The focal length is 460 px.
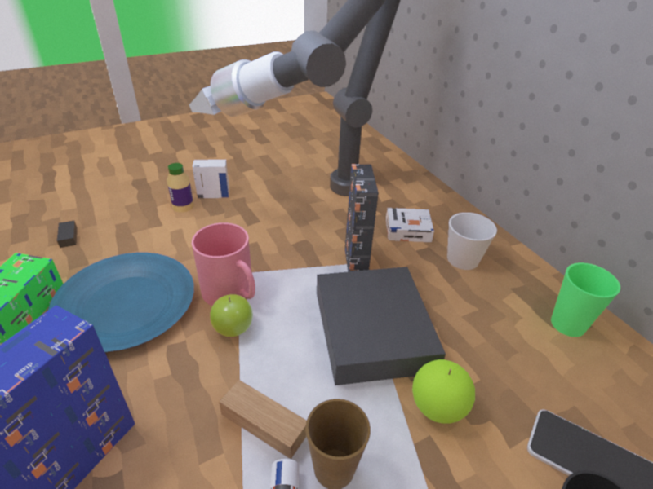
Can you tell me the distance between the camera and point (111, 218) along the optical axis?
97.0 cm

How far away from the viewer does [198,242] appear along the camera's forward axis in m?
0.768

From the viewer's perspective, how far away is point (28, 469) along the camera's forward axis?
0.478m

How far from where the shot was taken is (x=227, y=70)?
0.747m

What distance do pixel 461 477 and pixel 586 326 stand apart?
0.337 meters

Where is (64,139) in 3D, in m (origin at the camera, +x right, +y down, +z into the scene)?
(-0.695, -0.279, 1.230)

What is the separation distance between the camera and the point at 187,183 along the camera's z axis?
0.965 m

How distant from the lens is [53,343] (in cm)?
47.1

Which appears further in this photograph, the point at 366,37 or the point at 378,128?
the point at 378,128

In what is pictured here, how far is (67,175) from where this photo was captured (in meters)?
1.093

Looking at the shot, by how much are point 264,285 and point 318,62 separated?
389 mm

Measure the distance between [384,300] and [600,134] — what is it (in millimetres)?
437

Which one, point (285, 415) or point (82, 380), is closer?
point (82, 380)

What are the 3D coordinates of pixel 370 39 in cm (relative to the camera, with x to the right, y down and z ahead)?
(8.3, -38.8, 87.6)

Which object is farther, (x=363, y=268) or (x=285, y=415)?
(x=363, y=268)

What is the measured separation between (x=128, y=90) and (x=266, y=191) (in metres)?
1.122

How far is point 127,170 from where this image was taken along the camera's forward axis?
1.119 m
